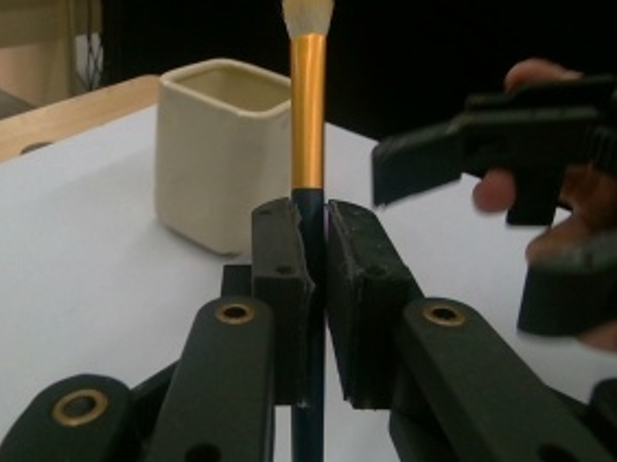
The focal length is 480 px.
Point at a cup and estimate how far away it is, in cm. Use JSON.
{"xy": [222, 169], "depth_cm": 29.0}
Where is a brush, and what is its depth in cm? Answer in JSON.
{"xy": [305, 1], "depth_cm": 10.9}
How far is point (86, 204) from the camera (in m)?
0.355
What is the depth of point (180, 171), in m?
0.308
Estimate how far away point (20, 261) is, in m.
0.297
